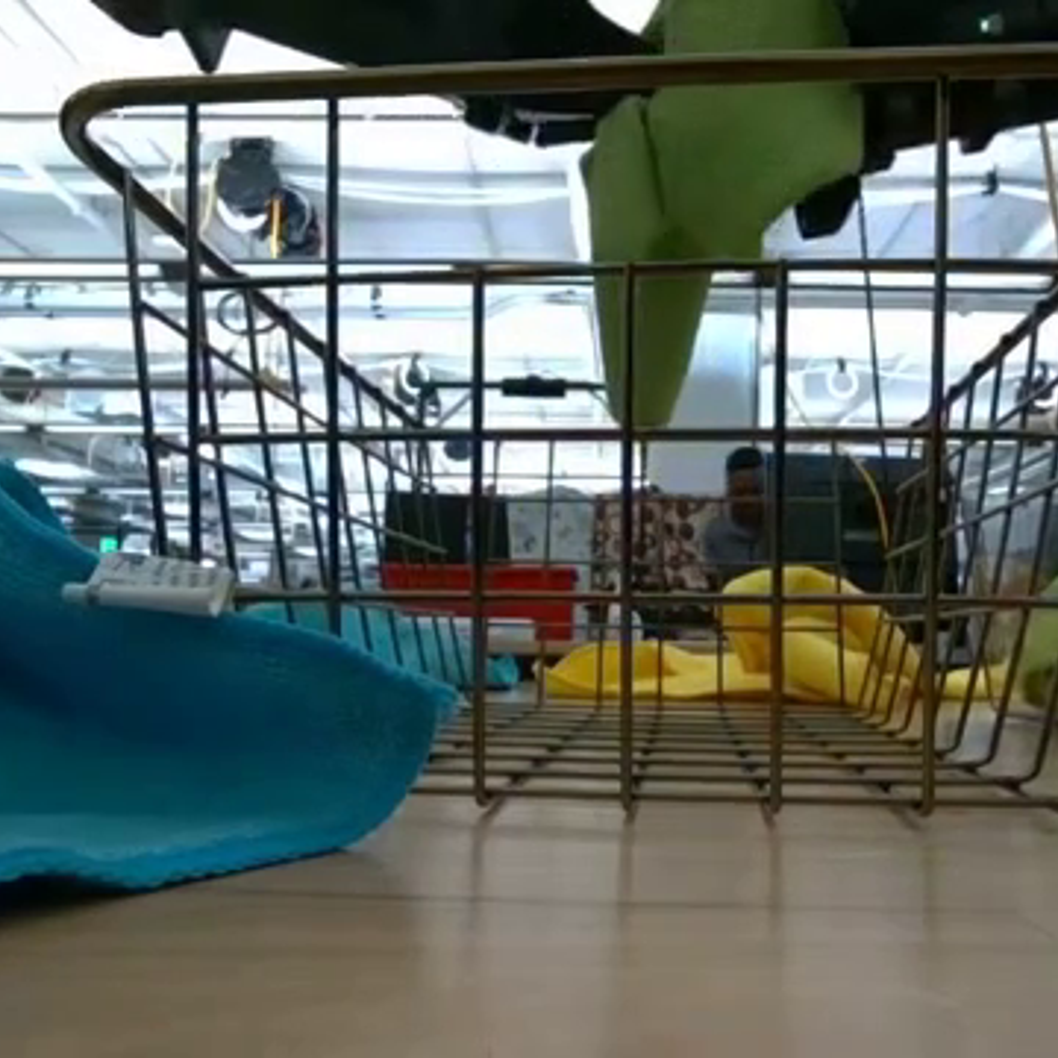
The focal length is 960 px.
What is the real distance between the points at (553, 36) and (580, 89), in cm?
2.2
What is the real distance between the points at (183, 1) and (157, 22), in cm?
4.8
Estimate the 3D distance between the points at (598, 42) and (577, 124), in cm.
7.6
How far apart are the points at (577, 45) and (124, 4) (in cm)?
19.9
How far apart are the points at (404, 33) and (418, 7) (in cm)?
1.2
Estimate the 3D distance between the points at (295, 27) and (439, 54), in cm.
10.2
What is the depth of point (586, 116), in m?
0.39
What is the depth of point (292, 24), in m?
0.39
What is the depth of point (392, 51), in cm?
39.5
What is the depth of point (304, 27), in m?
0.39
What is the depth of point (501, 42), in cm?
32.9
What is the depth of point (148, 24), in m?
0.42
